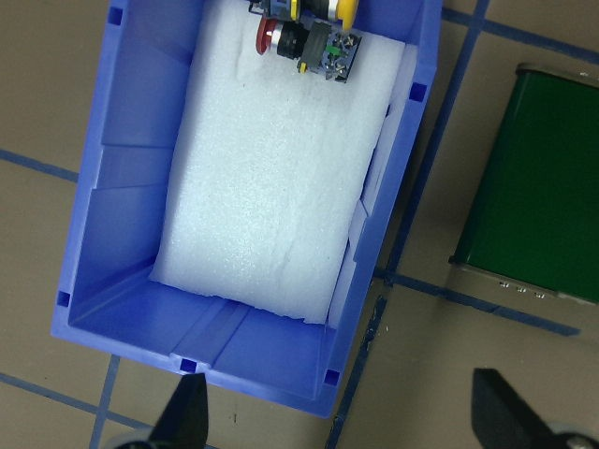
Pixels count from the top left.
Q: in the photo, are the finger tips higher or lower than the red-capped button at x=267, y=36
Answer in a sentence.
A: The finger tips are lower in the photo.
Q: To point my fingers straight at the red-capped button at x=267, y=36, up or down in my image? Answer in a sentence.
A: In the wrist camera frame, the gripper points at the red-capped button at x=267, y=36 by going up.
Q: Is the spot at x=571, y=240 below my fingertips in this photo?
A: No.
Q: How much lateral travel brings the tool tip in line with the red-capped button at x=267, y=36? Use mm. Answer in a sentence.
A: The sideways correction needed to align the end effector with the red-capped button at x=267, y=36 is 41 mm left.
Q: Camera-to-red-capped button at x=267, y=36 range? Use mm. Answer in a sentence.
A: The z-distance from the camera to the red-capped button at x=267, y=36 is 333 mm.
